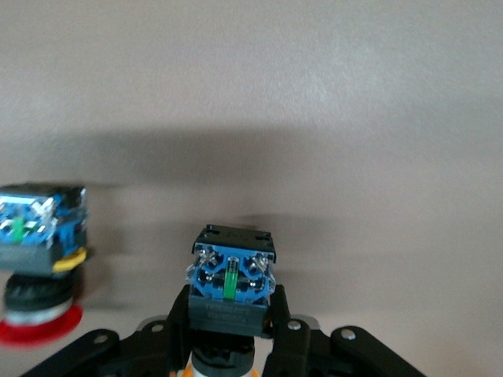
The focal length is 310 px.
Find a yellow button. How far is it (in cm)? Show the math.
Location: (70, 261)
Opposite edges: (53, 272), (86, 252)
Size in pixels = √((86 - 53)² + (272 - 252)²) = 39 px
Actual size ≈ 2.0 cm
Distance from the camera = focal length · actual size / size in pixels = 310 · 2.0 / 39 = 15.9 cm
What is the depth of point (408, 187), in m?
0.165
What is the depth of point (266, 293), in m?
0.129
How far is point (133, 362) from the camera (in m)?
0.090
